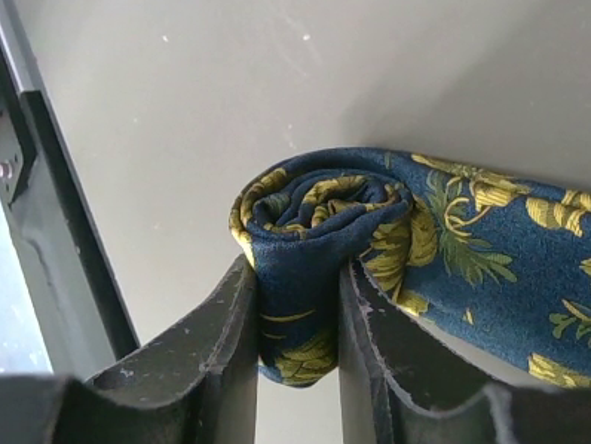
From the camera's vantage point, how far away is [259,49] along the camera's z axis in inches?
7.78

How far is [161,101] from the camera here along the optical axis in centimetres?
25.8

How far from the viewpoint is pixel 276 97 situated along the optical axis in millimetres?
194

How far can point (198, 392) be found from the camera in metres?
0.07

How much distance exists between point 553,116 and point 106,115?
0.802ft

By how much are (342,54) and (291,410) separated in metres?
0.13

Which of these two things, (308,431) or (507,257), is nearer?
(507,257)

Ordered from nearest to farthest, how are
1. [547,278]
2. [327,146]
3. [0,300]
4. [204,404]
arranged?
1. [204,404]
2. [547,278]
3. [327,146]
4. [0,300]

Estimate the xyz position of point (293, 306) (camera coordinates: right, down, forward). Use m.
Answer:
(0.000, 0.019, 0.130)

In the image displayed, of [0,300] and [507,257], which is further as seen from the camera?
[0,300]

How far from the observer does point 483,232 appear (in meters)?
0.13

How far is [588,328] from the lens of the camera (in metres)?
0.12

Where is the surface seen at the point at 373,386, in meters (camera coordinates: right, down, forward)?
(0.011, 0.024, 0.085)

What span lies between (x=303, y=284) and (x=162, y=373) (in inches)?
2.14

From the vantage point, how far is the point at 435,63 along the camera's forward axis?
0.14m

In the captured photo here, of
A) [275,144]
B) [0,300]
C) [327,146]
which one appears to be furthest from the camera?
[0,300]

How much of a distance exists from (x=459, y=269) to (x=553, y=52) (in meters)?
0.05

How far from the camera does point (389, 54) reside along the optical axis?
0.504 feet

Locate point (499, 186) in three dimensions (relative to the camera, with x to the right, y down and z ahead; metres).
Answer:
(0.047, -0.008, 0.131)

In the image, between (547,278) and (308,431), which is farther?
(308,431)

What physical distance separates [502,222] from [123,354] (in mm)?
272

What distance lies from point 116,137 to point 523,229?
0.23m

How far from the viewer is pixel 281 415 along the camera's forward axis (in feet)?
0.74
